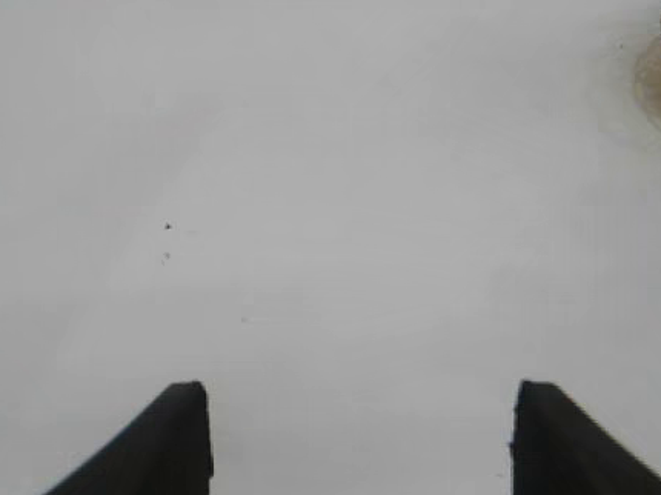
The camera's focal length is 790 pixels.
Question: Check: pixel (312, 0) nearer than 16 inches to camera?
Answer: no

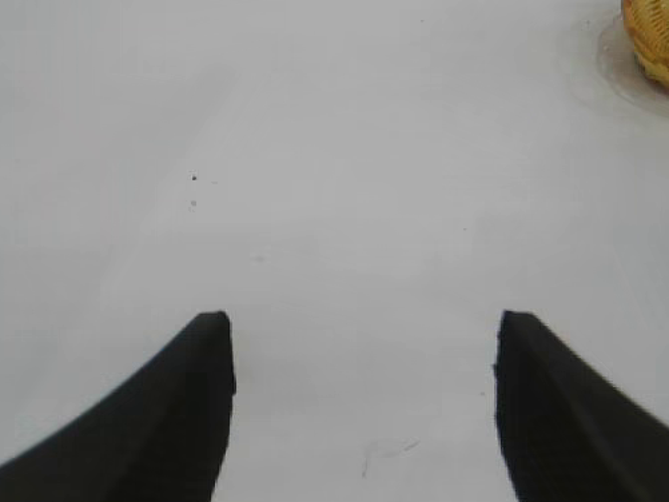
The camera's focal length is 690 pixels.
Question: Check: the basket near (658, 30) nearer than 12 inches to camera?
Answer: no

